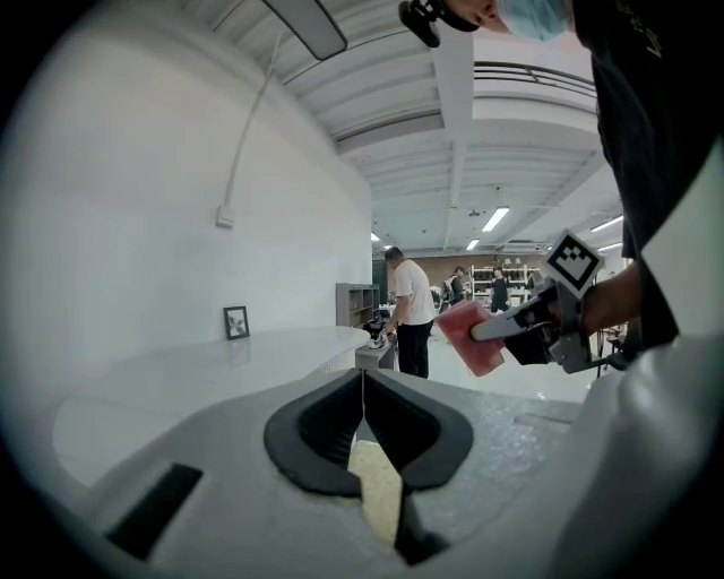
The direct distance between the cloth seen at (472, 337) and point (405, 295) works out to 1.4m.
Point (405, 295) appears at a camera distance of 1.6m.
In this image, the depth of point (482, 286) is roughly 4.2m.
